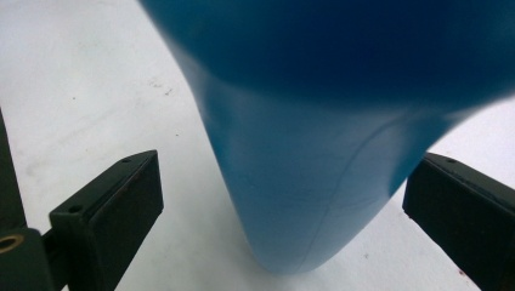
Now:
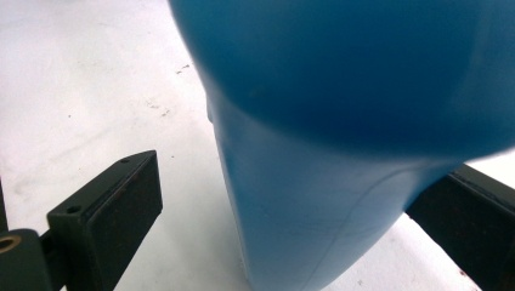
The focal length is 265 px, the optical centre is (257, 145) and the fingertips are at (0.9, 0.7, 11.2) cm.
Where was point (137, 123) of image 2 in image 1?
[141, 102]
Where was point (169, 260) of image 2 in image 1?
[177, 236]
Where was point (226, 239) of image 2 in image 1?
[231, 216]
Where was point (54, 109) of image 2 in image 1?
[58, 92]
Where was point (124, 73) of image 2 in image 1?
[125, 52]
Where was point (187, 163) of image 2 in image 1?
[191, 140]
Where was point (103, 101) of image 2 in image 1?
[106, 81]
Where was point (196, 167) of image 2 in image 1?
[200, 146]
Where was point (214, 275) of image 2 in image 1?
[222, 250]
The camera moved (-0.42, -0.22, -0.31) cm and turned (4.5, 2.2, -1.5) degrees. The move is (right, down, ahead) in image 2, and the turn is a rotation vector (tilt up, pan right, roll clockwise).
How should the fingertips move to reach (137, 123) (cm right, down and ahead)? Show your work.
Same point in image 1: (141, 102)
Lens distortion: small
Corrected for the turn = (141, 102) rotated by (-4.5, -2.2, 1.5) degrees = (131, 119)
Parallax in x = 131 − 137 = -6 px, too small to triangulate
Estimated depth ≈ 21.7 cm
Right of the camera = (x − centre x) × depth / focal length = (137 − 257) × 21.7 / 265 = -9.8 cm
Down from the camera = (y − centre y) × depth / focal length = (123 − 145) × 21.7 / 265 = -1.8 cm
Offset = (right, down, depth) − fingertips = (-9.8, -1.8, 21.7) − (0.9, 0.7, 11.2) = (-10.7, -2.5, 10.5) cm
Between the fingers? no
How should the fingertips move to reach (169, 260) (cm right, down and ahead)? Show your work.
Same point in image 1: (177, 236)
Lens distortion: small
Corrected for the turn = (177, 236) rotated by (-4.5, -2.2, 1.5) degrees = (160, 259)
Parallax in x = 160 − 169 = -9 px, too small to triangulate
Estimated depth ≈ 15.9 cm
Right of the camera = (x − centre x) × depth / focal length = (169 − 257) × 15.9 / 265 = -5.3 cm
Down from the camera = (y − centre y) × depth / focal length = (260 − 145) × 15.9 / 265 = 6.9 cm
Offset = (right, down, depth) − fingertips = (-5.3, 6.9, 15.9) − (0.9, 0.7, 11.2) = (-6.2, 6.2, 4.7) cm
Between the fingers? no
